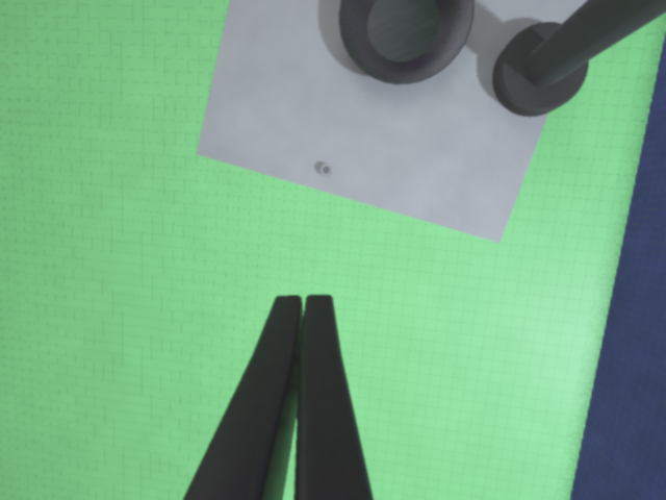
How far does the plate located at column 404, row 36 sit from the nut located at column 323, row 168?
approximately 6.7 inches
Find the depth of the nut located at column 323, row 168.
approximately 14.6 inches
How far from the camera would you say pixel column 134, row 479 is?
approximately 18.1 inches
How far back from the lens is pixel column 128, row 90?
approximately 15.4 inches
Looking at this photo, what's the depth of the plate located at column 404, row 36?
approximately 13.7 inches
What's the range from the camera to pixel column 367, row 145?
approximately 14.5 inches
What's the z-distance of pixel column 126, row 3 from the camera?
approximately 14.9 inches
